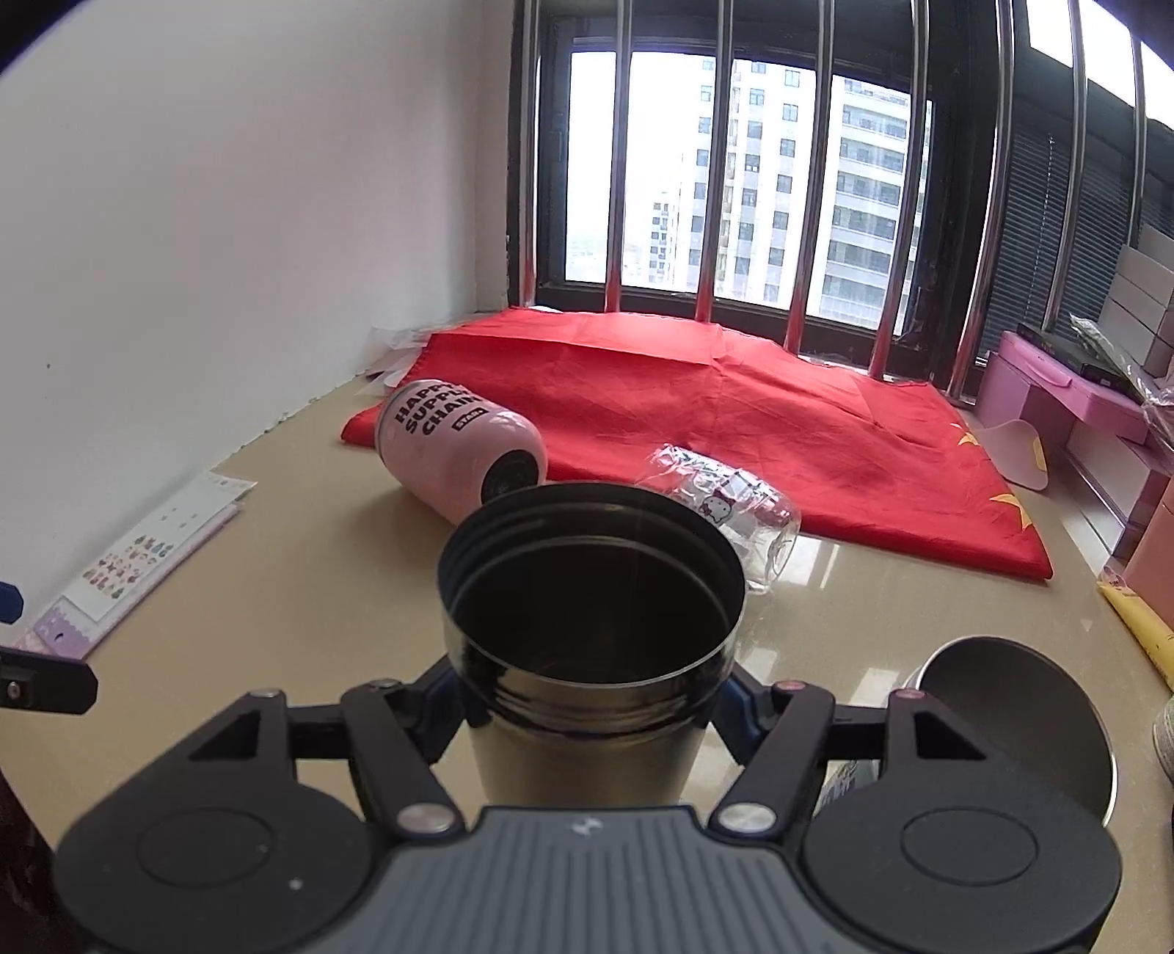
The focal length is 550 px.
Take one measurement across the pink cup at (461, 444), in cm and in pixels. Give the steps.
Physical span ≈ 7.7 cm
Edges: (421, 500), (492, 403)
Apparent span = √((492 - 421)² + (500 - 403)²) = 120 px
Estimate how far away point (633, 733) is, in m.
0.091
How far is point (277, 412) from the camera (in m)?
0.503
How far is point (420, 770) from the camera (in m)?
0.067
